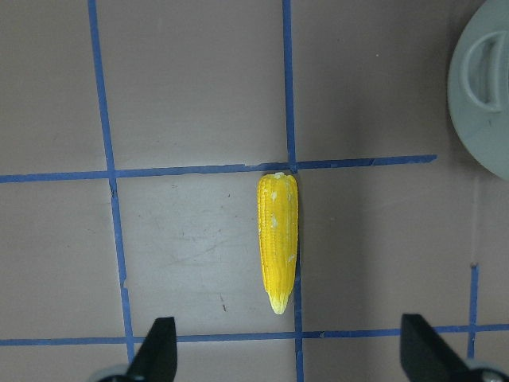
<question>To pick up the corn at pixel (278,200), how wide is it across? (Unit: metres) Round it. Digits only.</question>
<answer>0.05</answer>
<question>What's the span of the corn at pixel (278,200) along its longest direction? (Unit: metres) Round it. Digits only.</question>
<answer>0.18</answer>
